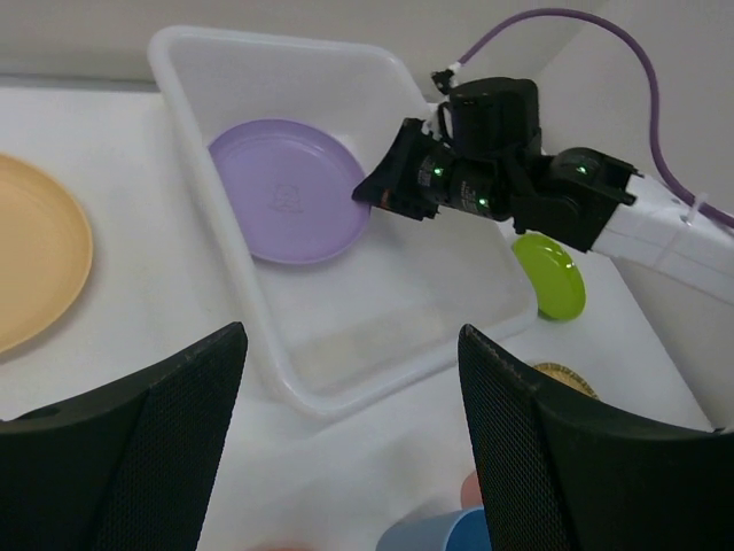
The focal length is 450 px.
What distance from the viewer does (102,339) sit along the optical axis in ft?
1.286

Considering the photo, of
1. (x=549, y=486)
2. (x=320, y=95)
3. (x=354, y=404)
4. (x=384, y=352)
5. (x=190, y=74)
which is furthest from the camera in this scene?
(x=320, y=95)

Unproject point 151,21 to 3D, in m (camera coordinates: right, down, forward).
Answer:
(-0.233, -0.280, 0.482)

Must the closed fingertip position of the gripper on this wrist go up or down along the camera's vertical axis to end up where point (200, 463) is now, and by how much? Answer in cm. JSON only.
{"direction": "down", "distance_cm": 2.9}

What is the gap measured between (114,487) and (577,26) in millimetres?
983

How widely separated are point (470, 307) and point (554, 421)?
0.496 m

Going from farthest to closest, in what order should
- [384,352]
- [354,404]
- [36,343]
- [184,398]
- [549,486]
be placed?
[384,352] → [36,343] → [354,404] → [184,398] → [549,486]

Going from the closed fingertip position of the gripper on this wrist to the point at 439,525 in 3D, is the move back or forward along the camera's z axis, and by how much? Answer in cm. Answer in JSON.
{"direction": "forward", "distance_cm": 19.6}

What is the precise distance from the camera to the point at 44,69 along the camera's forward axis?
0.479m

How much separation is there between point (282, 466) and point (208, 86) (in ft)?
1.288

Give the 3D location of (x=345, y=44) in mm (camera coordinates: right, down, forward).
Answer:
(-25, -280, 533)

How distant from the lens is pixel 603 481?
5.7cm

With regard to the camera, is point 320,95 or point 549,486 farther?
point 320,95

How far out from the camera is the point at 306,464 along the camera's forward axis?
0.426 metres

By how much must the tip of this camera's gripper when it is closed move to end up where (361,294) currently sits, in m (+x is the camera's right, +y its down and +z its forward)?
(0.000, 0.001, 0.390)

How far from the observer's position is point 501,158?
37.9 cm

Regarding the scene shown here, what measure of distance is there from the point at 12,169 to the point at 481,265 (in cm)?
48.7

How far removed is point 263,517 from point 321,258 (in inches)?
10.40

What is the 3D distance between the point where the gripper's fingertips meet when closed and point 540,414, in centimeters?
8.0

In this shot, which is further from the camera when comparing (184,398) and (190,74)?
(190,74)

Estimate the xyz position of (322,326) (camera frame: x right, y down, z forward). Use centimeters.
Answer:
(-4.8, 5.1, 49.6)

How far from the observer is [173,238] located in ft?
1.520

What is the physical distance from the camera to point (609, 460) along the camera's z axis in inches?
2.19

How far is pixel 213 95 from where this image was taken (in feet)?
1.598

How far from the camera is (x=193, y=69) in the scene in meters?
0.447

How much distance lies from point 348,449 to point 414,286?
22.4 centimetres
